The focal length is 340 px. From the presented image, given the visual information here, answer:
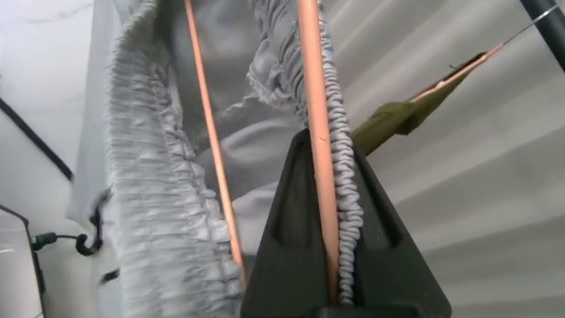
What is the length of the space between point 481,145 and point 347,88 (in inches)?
25.47

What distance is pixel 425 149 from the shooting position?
1.220m

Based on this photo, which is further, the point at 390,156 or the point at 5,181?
the point at 390,156

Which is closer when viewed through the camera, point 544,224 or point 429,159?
point 544,224

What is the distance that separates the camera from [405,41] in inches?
49.13

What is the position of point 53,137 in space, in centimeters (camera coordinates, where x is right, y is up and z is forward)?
(-74.3, 6.9, 111.1)

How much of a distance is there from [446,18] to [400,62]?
22.4 centimetres

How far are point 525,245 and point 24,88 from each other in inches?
63.47

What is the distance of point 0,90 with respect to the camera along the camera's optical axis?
108.6 cm

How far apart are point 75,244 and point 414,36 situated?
1299mm

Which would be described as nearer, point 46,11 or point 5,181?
point 5,181

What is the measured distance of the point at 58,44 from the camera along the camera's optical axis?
1.241 meters

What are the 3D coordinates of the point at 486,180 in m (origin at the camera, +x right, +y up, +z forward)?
(0.617, -0.064, 1.007)

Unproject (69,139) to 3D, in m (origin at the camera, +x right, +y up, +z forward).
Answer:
(-0.705, 0.064, 1.131)

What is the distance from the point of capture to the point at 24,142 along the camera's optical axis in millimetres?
1061

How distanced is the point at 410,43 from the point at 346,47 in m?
0.273

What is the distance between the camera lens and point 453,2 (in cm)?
106.1

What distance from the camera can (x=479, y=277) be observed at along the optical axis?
103.6 centimetres

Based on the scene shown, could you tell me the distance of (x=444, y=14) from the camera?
109.4cm

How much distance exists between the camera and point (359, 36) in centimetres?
134.1

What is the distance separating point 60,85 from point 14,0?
369mm
